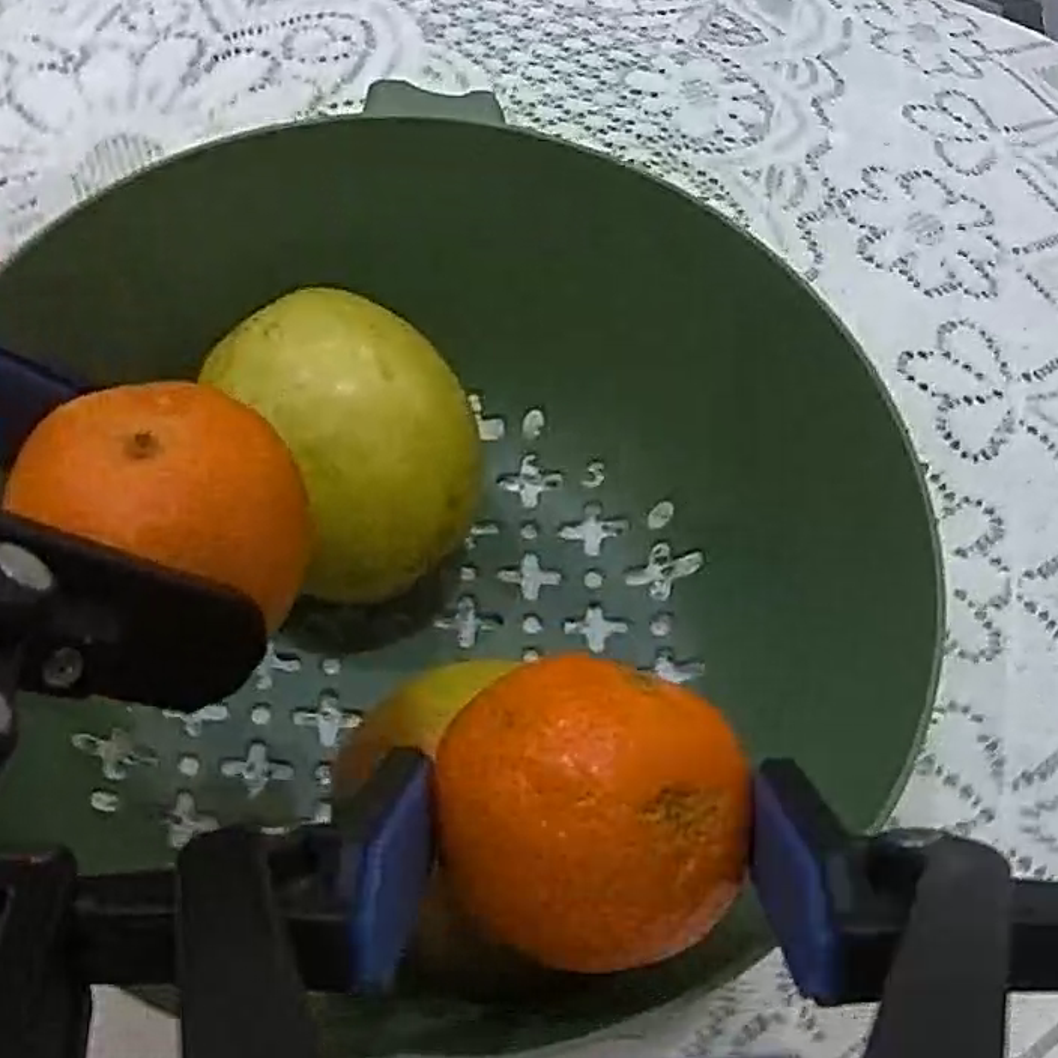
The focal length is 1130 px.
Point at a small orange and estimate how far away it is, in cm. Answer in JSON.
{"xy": [592, 789], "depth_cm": 13.0}
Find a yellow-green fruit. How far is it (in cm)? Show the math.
Location: (358, 395)
Edges: (290, 295), (425, 574)
Size in pixels = sqrt((425 - 290)^2 + (574 - 295)^2) = 310 px
Actual size ≈ 6.7 cm
Depth = focal length * actual size / size in pixels = 1130 * 6.7 / 310 = 24.4 cm
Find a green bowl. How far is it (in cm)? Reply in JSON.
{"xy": [708, 504], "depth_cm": 27.2}
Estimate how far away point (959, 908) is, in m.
0.086
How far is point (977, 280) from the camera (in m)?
0.373
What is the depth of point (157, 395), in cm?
15.6
